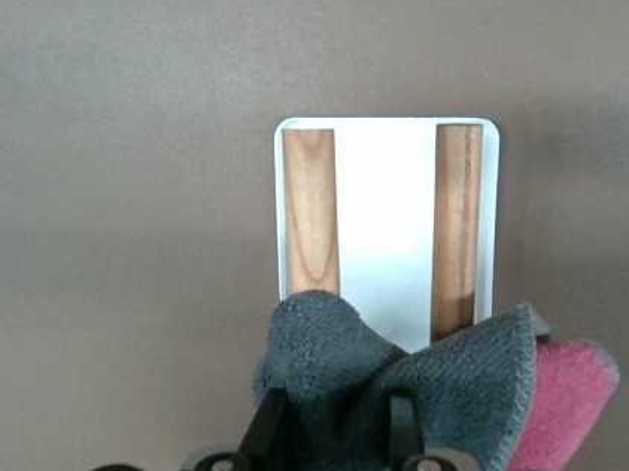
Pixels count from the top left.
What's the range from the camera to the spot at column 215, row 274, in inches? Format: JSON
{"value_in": 12.0}
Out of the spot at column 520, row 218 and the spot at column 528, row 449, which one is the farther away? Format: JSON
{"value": "spot at column 520, row 218"}
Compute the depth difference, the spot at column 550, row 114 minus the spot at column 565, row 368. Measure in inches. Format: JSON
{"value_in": 3.6}
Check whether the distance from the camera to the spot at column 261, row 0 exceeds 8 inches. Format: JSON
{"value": true}
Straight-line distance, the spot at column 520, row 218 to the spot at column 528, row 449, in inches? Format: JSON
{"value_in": 5.4}
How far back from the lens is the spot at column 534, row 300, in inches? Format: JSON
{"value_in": 11.1}
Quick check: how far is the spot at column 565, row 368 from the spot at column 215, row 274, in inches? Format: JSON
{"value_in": 7.3}
